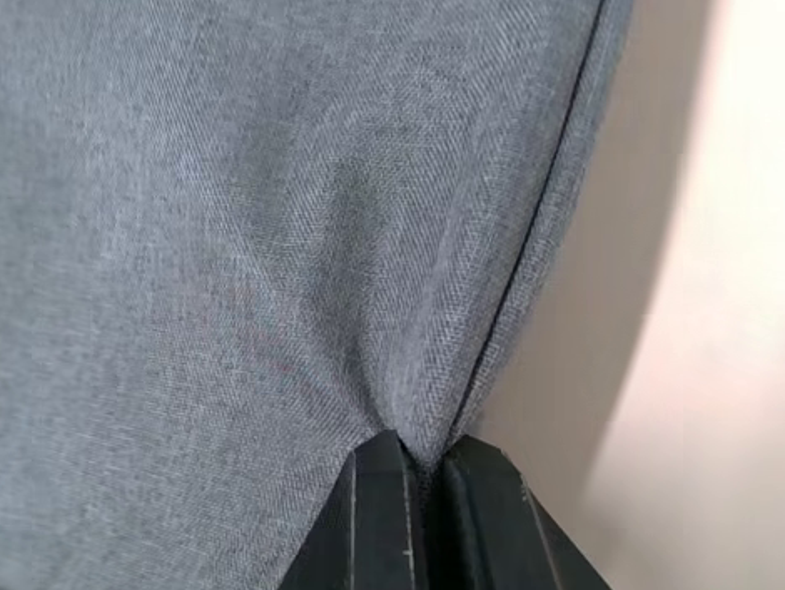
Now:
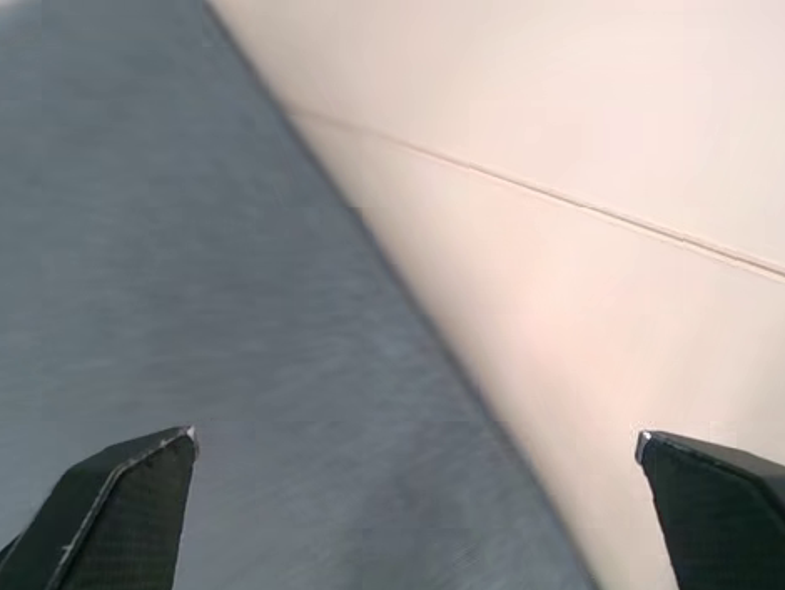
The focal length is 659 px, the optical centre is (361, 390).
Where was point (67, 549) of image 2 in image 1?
on the gripper
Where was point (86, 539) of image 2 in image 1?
on the gripper
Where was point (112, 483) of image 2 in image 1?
on the gripper
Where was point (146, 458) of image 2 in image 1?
on the gripper
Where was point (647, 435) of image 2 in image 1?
on the gripper
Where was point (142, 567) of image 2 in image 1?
on the gripper
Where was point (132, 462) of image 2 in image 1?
on the gripper
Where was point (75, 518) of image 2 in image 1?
on the gripper
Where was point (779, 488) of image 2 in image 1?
on the gripper
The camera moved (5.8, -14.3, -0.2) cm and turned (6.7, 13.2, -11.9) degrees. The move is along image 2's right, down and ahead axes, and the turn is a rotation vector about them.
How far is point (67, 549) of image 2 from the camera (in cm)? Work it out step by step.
In image 1: it moves with the camera, so can't triangulate
Depth: about 6.3 cm
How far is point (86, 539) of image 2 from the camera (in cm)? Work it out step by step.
In image 1: it moves with the camera, so can't triangulate
Depth: about 6.5 cm
